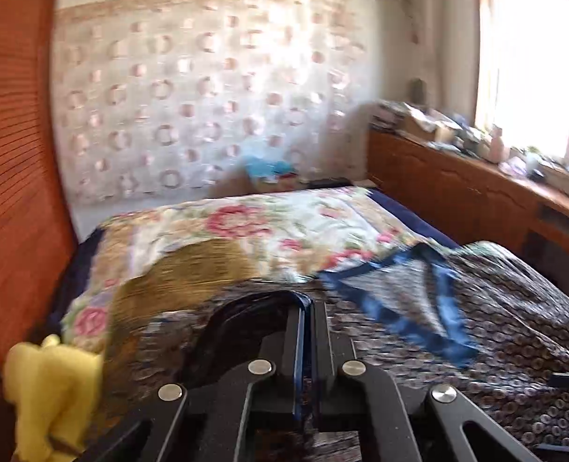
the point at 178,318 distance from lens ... 26.8 centimetres
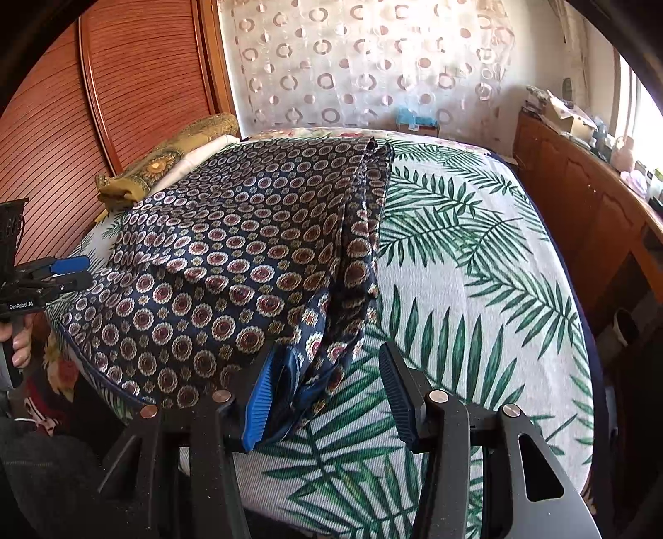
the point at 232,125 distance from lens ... 43.8 centimetres
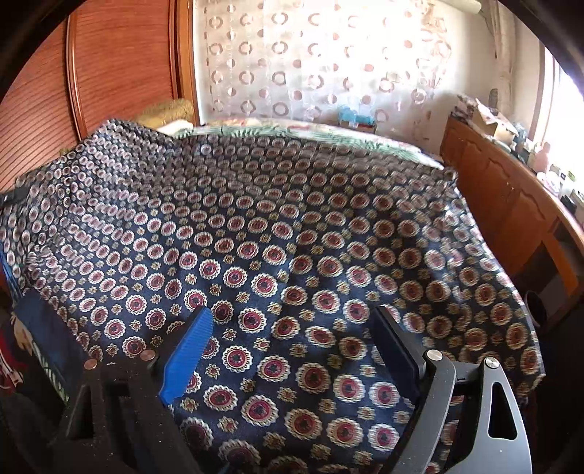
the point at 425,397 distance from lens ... 4.9 centimetres
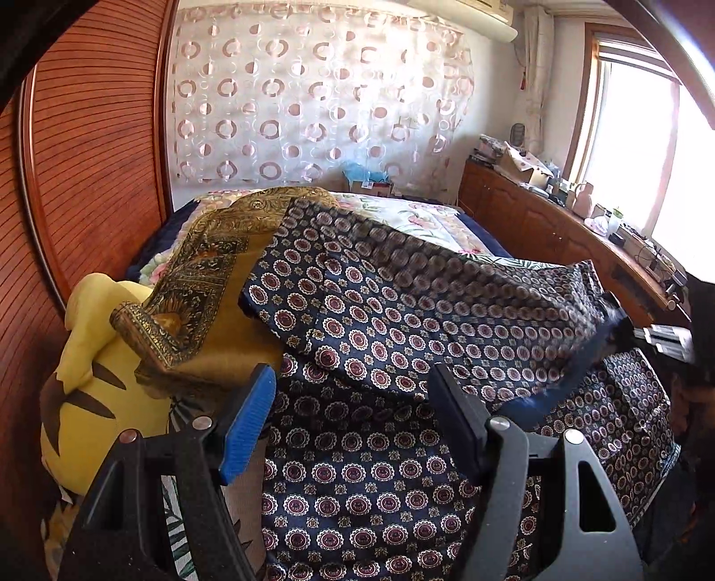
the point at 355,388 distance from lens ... 16.1 centimetres
